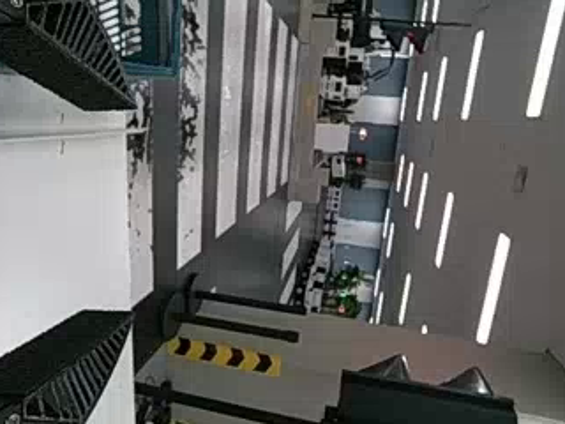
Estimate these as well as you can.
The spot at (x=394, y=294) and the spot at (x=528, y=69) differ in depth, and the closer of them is the spot at (x=528, y=69).
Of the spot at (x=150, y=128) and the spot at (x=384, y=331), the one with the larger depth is the spot at (x=384, y=331).
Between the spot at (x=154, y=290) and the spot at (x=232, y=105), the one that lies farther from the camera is the spot at (x=232, y=105).
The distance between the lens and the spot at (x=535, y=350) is 3.06 m.
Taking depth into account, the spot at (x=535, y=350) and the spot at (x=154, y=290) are 2.94 m apart.
